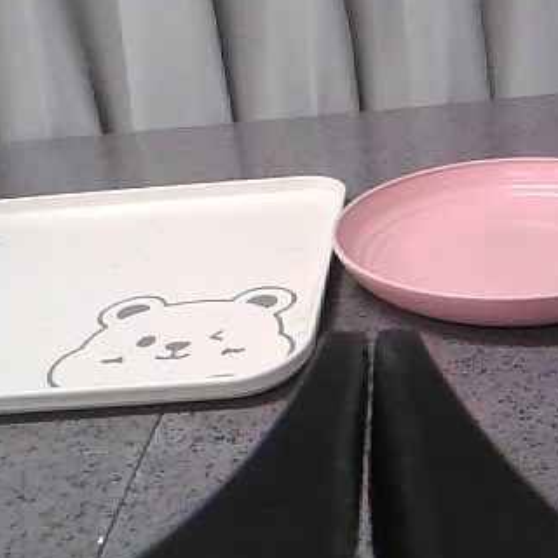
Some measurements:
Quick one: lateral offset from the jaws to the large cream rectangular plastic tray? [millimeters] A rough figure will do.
left by 104

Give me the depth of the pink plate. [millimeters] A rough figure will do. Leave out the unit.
494

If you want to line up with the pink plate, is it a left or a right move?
right

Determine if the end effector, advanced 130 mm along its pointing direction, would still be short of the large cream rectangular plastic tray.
yes

